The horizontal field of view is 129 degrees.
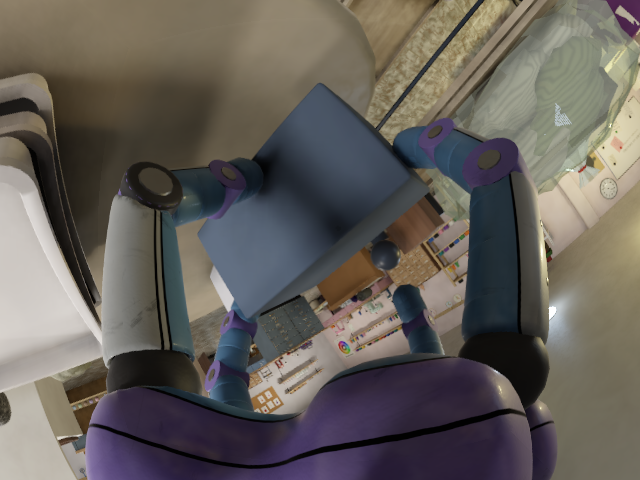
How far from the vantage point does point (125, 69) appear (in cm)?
11.7

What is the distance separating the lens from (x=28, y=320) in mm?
116

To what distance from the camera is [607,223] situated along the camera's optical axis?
2.368 meters

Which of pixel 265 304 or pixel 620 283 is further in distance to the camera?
pixel 620 283

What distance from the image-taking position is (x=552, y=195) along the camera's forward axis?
327.9 centimetres

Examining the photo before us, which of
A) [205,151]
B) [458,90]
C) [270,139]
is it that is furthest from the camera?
[458,90]

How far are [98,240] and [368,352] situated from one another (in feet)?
23.974

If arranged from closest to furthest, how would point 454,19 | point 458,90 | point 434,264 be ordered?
1. point 458,90
2. point 454,19
3. point 434,264

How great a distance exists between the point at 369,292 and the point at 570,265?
3.006 metres

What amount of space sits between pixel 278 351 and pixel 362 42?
482.5 cm

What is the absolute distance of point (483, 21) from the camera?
4.109 feet

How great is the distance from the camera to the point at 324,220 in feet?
0.450

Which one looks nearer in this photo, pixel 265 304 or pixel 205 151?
pixel 265 304

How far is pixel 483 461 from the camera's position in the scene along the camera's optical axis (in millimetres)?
20

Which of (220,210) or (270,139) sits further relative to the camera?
(270,139)

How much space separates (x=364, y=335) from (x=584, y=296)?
17.145 ft

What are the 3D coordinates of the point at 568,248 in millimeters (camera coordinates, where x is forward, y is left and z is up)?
(3127, -3764, -129)

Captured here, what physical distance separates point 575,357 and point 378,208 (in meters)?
2.300

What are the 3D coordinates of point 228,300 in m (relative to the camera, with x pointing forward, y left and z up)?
(0.404, 0.137, -0.091)

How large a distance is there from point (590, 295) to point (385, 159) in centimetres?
295.6

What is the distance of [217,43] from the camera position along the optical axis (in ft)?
0.464

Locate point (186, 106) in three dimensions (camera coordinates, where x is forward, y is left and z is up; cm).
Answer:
(17.0, 9.4, 9.4)

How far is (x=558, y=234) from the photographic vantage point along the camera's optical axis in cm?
332.0
